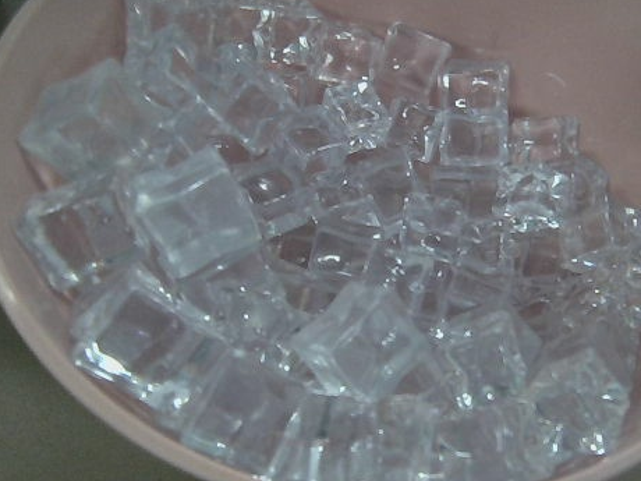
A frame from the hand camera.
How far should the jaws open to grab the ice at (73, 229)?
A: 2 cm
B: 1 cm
A
